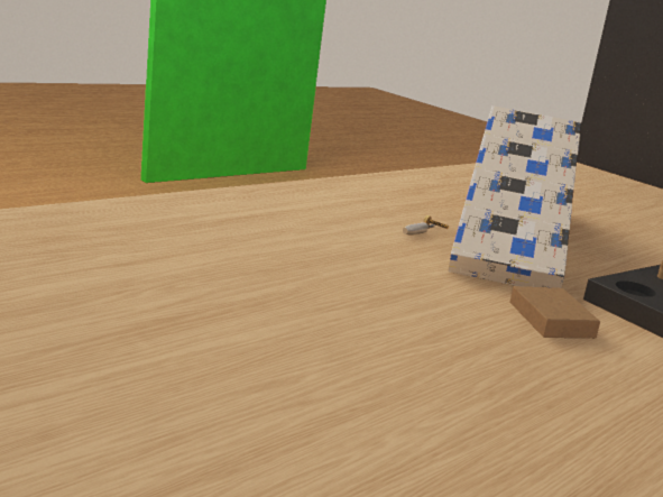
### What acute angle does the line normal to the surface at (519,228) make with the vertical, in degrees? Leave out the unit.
22

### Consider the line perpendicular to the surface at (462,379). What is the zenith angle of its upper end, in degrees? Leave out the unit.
0

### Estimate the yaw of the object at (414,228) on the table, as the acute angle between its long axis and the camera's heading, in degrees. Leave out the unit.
46

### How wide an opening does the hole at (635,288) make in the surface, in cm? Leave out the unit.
3

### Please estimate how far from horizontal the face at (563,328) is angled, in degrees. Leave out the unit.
90

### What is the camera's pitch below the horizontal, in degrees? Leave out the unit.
19

